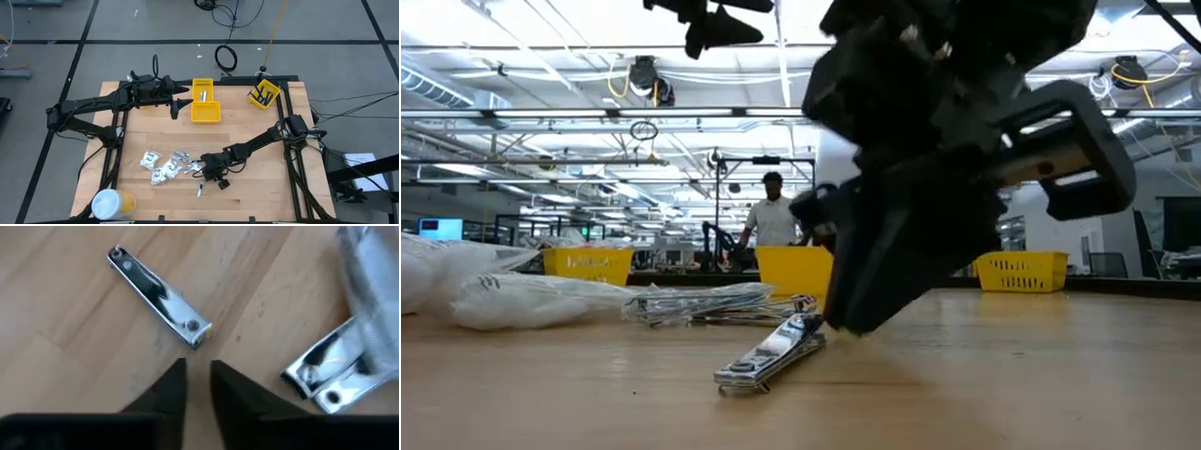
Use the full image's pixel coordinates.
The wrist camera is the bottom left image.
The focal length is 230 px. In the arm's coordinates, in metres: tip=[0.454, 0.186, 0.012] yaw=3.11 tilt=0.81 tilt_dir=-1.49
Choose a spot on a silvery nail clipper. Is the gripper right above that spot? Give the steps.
Silvery nail clipper: pixel (158, 295)
Going straight down, the gripper lands at: (197, 368)
Gap right in the picture ≈ -0.019 m
Gap up in the picture ≈ 0.038 m
Picture right, in the arm's axes = (cos(yaw), sin(yaw)) = (cos(3.11), sin(3.11)) = (-1.000, 0.032)
Picture up, in the arm's axes = (-sin(yaw), cos(yaw)) = (-0.032, -1.000)
Move = gap right × picture right + gap up × picture up = -0.019 × (-1.000, 0.032) + 0.038 × (-0.032, -1.000) = (0.018, -0.039) m
Target = tip + move = (0.454, 0.186) + (0.018, -0.039) = (0.472, 0.147) m
Distance to move = √(0.018² + (-0.039)²) = 0.043 m
Lined up (within 0.02 m)? 0.043 ≥ 0.02, so no
